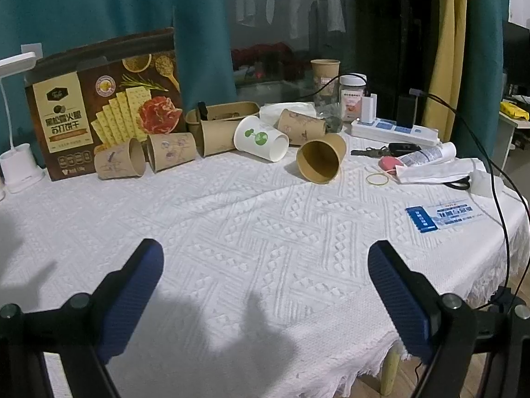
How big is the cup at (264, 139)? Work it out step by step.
Physical size ≈ 10.2 cm
Edges: (235, 129), (287, 147)
Apparent size = √((287 - 235)² + (147 - 129)²) = 55 px
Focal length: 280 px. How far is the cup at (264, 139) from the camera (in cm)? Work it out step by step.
Depth = focal length · physical size / apparent size = 280 · 10.2 / 55 = 51.9 cm
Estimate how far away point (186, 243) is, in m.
0.34
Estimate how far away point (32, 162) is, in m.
0.52
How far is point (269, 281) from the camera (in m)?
0.28
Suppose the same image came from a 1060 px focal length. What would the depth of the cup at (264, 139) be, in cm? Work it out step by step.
Depth = focal length · physical size / apparent size = 1060 · 10.2 / 55 = 196.6 cm
